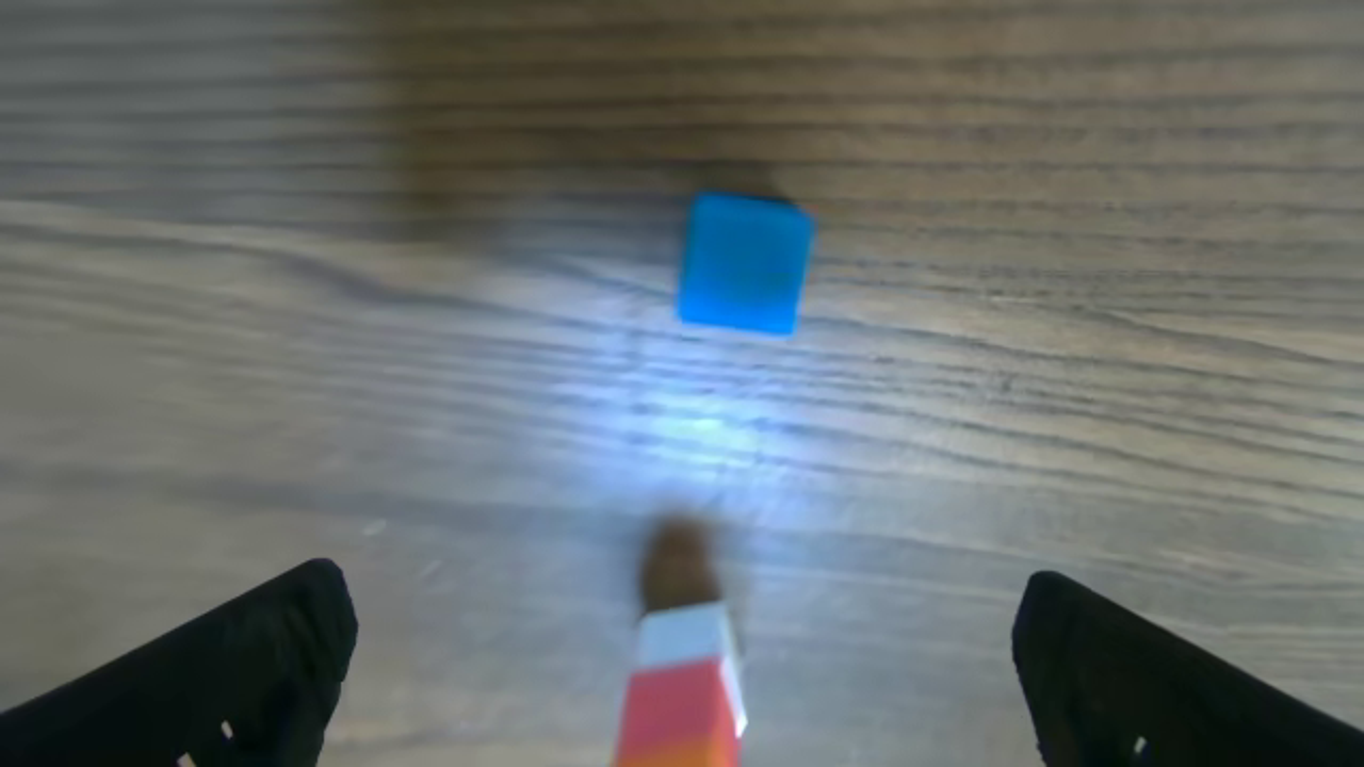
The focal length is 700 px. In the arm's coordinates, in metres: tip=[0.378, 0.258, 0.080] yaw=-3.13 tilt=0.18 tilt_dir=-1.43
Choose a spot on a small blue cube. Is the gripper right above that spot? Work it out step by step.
Small blue cube: at (744, 260)
Going straight down, the gripper lands at: (693, 397)
Offset right in the picture ≈ 0.009 m
Offset up in the picture ≈ 0.040 m
Picture right, in the arm's axes = (cos(yaw), sin(yaw)) = (cos(-3.13), sin(-3.13)) = (-1.000, -0.012)
Picture up, in the arm's axes = (-sin(yaw), cos(yaw)) = (0.012, -1.000)
Move = offset right · picture right + offset up · picture up = 0.009 · (-1.000, -0.012) + 0.040 · (0.012, -1.000) = (-0.009, -0.040) m
Goal = tip + move = (0.378, 0.258) + (-0.009, -0.040) = (0.369, 0.218) m
Length of the move = √((-0.009)² + (-0.040)²) = 0.041 m
Lined up (within 0.02 m)? 0.041 ≥ 0.02, so no
